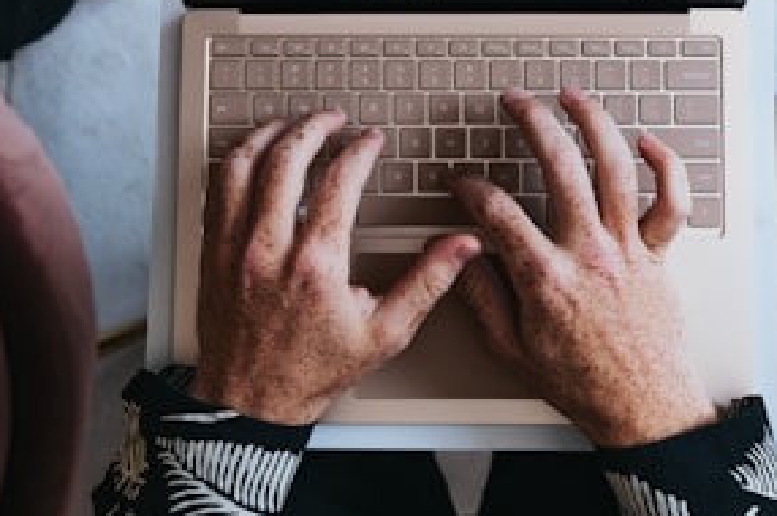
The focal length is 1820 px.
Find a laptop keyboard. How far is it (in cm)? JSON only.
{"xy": [471, 112], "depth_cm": 94.2}
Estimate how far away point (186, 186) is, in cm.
94.6
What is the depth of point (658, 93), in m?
0.93
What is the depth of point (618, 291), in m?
0.87
